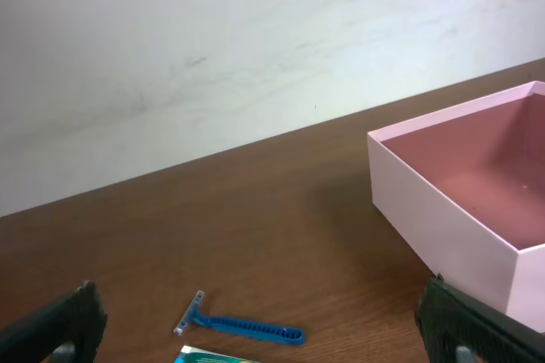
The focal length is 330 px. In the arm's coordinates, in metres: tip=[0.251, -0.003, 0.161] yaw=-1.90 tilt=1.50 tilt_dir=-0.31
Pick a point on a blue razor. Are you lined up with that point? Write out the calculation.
Blue razor: at (265, 332)
Going straight down, the gripper lands: below the image
Error right in the image: about -0.040 m
Error up in the image: about 0.108 m
Image right, in the arm's axes = (cos(yaw), sin(yaw)) = (cos(-1.90), sin(-1.90)) = (-0.323, -0.946)
Image up, in the arm's axes = (-sin(yaw), cos(yaw)) = (0.946, -0.323)
Move = error right * image right + error up * image up = -0.040 * (-0.323, -0.946) + 0.108 * (0.946, -0.323) = (0.115, 0.003) m
New position = tip + move = (0.251, -0.003) + (0.115, 0.003) = (0.366, 0.000) m
Length of the move = sqrt(0.115^2 + 0.003^2) = 0.115 m
Lined up (within 0.02 m)? 0.115 >= 0.02, so no
